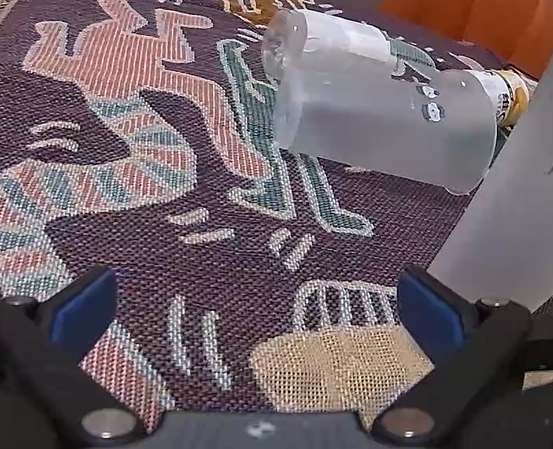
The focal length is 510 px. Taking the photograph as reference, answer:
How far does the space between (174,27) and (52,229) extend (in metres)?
0.27

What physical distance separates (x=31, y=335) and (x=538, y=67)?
112.3cm

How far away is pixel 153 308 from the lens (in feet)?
0.76

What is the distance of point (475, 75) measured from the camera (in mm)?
443

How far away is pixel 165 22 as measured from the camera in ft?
1.45

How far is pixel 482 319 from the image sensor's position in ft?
0.35

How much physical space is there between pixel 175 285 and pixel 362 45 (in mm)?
264

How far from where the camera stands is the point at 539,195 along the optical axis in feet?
0.62

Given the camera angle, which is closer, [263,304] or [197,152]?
[263,304]

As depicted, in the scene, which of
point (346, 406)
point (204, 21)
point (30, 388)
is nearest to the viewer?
point (30, 388)

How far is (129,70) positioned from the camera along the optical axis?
1.176 ft

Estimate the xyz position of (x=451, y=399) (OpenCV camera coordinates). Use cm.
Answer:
(2.6, 2.6, 6.9)

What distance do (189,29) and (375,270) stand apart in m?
0.29

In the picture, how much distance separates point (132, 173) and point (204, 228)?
0.180ft

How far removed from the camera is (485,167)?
35.3 centimetres

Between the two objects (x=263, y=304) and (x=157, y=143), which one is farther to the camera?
(x=157, y=143)

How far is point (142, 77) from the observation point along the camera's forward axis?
0.36 meters

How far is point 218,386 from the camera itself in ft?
0.71

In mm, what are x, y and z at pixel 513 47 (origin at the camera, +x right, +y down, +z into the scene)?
(518, -366, 971)

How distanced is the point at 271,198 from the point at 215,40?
0.663 ft

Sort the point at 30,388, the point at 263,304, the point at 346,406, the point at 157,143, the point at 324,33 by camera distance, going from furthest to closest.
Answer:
the point at 324,33, the point at 157,143, the point at 263,304, the point at 346,406, the point at 30,388

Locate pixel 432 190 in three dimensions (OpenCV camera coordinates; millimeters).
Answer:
(124, -24, 392)

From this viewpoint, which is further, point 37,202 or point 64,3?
point 64,3
